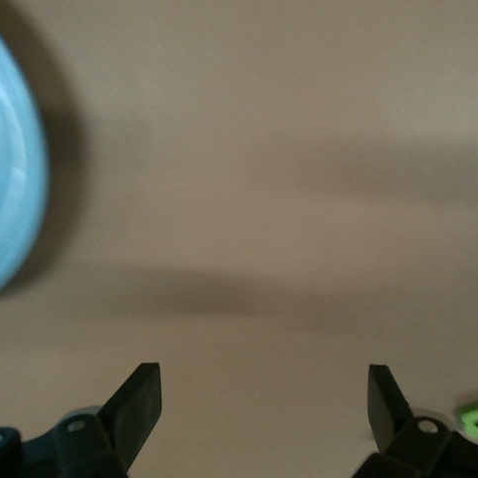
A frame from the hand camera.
If I want the fingers aimed exactly at the blue plate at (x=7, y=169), how do I shift them without going forward? Reply in plain English.
Answer:
0.142m left and 0.098m up to line up with the blue plate.
if the hand moves 0.096m straight ahead, does it still fall short of the blue plate
Yes or no?
Answer:
No.
